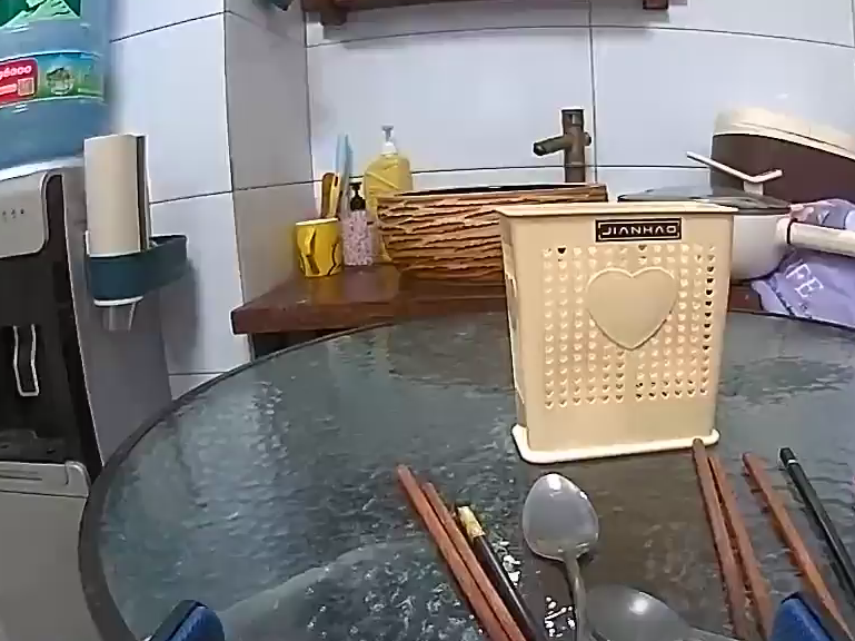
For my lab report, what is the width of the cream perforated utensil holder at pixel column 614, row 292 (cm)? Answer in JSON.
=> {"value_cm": 13.4}
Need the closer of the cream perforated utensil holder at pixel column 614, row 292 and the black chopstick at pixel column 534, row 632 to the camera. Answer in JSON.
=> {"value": "black chopstick"}
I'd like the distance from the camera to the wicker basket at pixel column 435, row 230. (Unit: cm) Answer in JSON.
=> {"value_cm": 98.0}
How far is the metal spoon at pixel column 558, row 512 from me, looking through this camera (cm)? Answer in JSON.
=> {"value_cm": 33.1}
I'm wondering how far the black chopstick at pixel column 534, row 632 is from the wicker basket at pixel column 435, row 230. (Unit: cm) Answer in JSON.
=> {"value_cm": 79.9}
